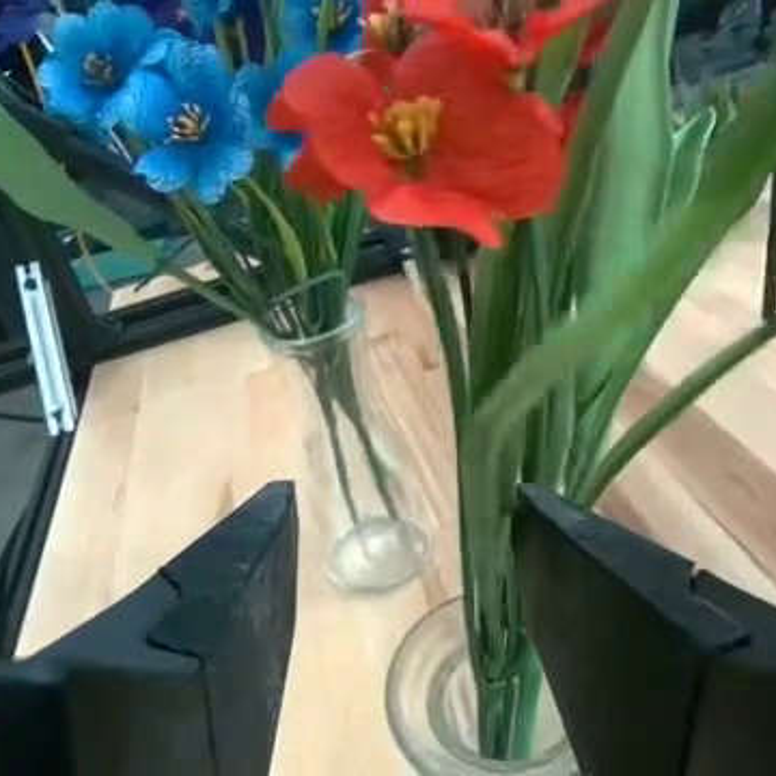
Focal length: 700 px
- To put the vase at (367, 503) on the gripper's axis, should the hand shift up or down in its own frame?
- down
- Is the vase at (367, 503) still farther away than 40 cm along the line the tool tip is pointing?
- nope
